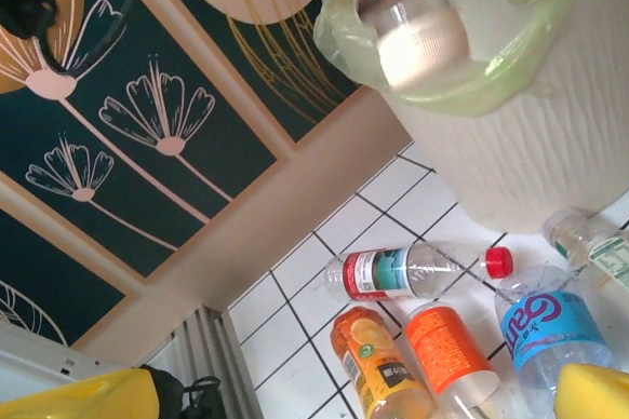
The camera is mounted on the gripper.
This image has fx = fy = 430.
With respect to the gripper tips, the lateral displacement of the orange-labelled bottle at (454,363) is 0.088 meters right.
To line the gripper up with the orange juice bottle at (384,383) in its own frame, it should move 0.032 meters right and 0.218 meters down.
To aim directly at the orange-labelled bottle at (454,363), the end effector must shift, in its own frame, down.
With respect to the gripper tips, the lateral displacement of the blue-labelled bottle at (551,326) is 0.152 meters right.
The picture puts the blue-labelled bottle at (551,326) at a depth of 0.318 meters.
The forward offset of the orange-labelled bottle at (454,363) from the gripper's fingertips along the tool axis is 0.203 meters.
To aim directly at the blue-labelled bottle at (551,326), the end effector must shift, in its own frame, down.
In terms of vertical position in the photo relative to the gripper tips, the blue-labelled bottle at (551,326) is further up.
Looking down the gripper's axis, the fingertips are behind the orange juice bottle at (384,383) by 0.212 meters.
